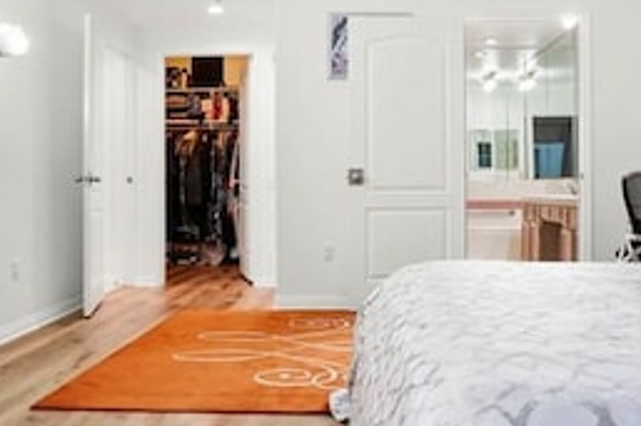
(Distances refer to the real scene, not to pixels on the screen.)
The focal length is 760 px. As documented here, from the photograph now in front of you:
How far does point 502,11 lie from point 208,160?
3.82 m

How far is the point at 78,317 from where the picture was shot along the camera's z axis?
509 cm

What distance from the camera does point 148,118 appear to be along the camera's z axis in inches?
269

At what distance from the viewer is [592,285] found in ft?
6.69

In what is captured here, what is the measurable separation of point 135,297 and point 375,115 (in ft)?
7.89

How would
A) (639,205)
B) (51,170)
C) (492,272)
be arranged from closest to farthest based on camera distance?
(492,272), (639,205), (51,170)

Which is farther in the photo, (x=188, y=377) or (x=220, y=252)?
(x=220, y=252)

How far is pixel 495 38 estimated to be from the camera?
6.84m

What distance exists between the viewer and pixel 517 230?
7.22 meters

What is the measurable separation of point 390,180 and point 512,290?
3459 mm

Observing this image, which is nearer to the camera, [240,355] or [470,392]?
[470,392]

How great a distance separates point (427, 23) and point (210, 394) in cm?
317

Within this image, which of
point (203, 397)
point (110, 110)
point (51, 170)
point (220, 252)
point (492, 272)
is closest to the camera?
point (492, 272)

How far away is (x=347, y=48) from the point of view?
5269 mm

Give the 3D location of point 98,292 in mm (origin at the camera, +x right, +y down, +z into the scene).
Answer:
(-1529, 546, 5316)

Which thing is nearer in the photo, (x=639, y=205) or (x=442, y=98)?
(x=639, y=205)

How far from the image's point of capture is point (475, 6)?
17.1ft

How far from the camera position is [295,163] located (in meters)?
5.36

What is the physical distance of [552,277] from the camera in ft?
7.14

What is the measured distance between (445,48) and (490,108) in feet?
7.62

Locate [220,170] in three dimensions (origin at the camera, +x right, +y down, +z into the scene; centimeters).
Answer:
(-105, -46, 806)

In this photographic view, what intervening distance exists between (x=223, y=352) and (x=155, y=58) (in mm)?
3660

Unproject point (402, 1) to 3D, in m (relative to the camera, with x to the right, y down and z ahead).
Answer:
(0.59, -1.50, 5.26)
